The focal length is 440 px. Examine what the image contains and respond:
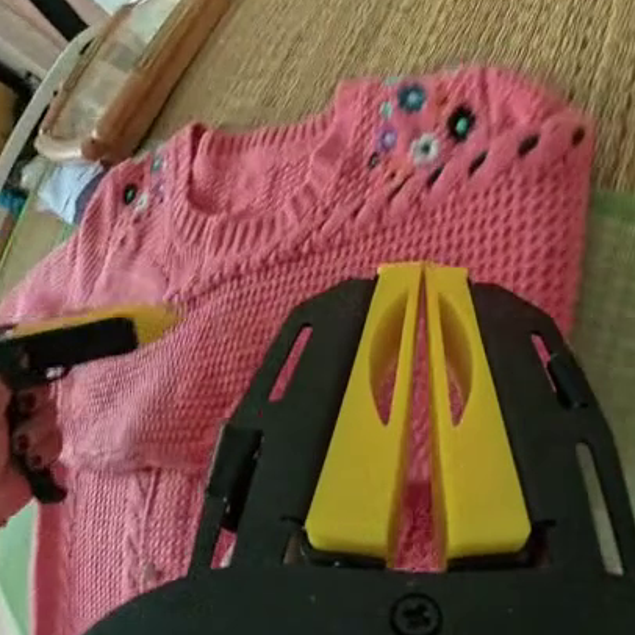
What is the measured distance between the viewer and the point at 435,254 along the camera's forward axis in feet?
0.751

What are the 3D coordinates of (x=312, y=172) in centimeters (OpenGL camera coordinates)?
(-0.6, 10.7, -32.0)

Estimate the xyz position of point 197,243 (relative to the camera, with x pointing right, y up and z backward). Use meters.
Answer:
(-0.107, 0.063, -0.385)

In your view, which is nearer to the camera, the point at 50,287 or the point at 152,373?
the point at 152,373

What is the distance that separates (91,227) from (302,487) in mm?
533

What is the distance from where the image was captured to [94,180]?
0.545 meters

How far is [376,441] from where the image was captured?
7.5 cm

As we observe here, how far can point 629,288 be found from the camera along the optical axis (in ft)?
0.621

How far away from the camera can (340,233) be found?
27.0cm

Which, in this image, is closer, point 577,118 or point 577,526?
point 577,526

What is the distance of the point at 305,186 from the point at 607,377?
243 mm

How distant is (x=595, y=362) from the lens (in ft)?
0.635

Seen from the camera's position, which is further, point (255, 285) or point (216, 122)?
point (216, 122)

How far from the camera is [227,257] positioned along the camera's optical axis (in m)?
0.341

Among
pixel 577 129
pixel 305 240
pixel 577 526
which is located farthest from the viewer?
pixel 305 240

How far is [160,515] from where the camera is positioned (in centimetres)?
33.2

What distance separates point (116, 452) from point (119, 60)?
23.16 inches

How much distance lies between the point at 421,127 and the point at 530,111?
0.078 metres

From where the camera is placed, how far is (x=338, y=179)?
303mm

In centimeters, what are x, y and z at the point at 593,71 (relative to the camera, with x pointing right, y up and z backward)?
(17.4, 16.2, -22.1)

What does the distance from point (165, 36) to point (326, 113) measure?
0.315 metres

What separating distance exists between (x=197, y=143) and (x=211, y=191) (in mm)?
71

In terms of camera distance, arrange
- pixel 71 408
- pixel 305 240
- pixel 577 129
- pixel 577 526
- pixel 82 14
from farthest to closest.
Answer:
pixel 82 14, pixel 71 408, pixel 305 240, pixel 577 129, pixel 577 526
